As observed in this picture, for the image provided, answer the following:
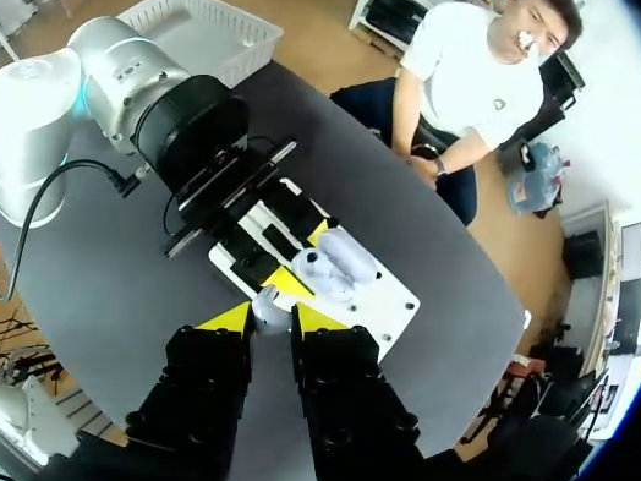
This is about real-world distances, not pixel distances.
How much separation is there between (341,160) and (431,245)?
0.21 metres

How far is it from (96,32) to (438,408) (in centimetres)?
75.8

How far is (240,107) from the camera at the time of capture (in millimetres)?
127

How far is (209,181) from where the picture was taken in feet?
0.54

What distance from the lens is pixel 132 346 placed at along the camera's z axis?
278 millimetres

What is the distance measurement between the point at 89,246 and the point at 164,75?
30.2cm

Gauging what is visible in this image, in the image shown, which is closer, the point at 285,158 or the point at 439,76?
the point at 285,158

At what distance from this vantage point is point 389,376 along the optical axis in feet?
1.22

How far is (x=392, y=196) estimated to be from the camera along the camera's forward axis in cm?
41.8

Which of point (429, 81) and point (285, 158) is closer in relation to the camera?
point (285, 158)

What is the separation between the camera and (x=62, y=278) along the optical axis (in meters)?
0.25

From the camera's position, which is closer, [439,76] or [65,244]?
[65,244]

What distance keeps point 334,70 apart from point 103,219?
1535 mm

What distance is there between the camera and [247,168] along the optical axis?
0.18m

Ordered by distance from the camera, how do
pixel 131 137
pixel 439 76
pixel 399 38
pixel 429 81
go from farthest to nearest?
pixel 399 38 → pixel 429 81 → pixel 439 76 → pixel 131 137

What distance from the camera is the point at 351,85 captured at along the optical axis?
4.474 ft

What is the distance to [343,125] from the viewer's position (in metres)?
0.42

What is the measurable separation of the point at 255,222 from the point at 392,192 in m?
0.23

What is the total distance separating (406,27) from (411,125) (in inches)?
51.79

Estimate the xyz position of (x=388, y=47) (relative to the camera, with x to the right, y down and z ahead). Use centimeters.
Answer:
(56.5, -138.8, 147.6)

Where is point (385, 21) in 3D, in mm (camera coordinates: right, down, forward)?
(535, -1488, 1287)

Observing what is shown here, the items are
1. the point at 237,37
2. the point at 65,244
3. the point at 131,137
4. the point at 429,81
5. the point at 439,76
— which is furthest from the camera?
the point at 429,81

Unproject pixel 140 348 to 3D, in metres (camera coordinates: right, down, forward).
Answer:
(-0.248, 0.164, 0.282)
